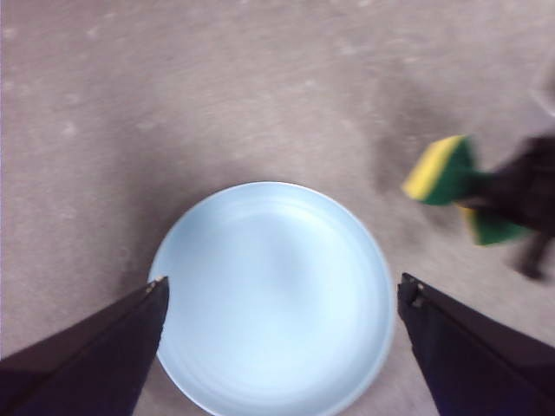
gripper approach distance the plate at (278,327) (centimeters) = 16.3
